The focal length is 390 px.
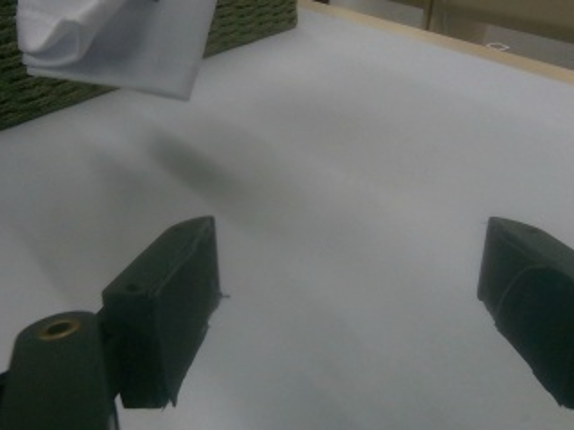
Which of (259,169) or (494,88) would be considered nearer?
(259,169)

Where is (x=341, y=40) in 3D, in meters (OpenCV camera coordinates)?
(0.068, -0.217, 0.478)

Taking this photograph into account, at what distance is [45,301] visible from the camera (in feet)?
0.72

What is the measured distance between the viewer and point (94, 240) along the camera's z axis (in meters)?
0.25

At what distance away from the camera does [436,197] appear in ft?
0.86

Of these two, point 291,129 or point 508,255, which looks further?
point 291,129

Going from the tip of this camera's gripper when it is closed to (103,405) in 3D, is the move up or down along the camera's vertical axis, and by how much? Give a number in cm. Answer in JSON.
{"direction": "down", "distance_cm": 1.8}

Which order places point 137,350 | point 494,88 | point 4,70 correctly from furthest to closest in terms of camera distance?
point 494,88, point 4,70, point 137,350

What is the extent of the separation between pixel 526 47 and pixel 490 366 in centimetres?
187.7

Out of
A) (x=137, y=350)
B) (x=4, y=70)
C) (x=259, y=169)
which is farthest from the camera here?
(x=4, y=70)

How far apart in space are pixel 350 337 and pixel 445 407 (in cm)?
5.2

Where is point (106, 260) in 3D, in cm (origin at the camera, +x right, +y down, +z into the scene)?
(-10.6, 2.7, 23.8)

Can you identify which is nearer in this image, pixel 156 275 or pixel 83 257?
pixel 156 275

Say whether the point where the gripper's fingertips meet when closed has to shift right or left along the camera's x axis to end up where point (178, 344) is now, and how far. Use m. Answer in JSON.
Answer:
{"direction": "left", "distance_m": 0.038}

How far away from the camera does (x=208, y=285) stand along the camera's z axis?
93 mm

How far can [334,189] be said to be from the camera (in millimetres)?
274

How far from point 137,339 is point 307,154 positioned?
0.815 ft

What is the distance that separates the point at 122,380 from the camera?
0.07 meters

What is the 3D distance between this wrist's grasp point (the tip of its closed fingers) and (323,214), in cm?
14.5

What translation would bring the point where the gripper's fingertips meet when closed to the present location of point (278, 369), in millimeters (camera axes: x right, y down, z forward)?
(-20, 66, 71)

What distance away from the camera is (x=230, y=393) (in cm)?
17.6

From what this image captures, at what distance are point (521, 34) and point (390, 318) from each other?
187.4 centimetres

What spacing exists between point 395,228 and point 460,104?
179mm

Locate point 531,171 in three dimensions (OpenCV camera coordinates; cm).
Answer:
(18.2, -3.3, 27.5)

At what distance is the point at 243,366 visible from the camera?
0.18 meters

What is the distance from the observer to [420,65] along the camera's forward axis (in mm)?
414

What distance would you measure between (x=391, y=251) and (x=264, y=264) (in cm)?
7.6
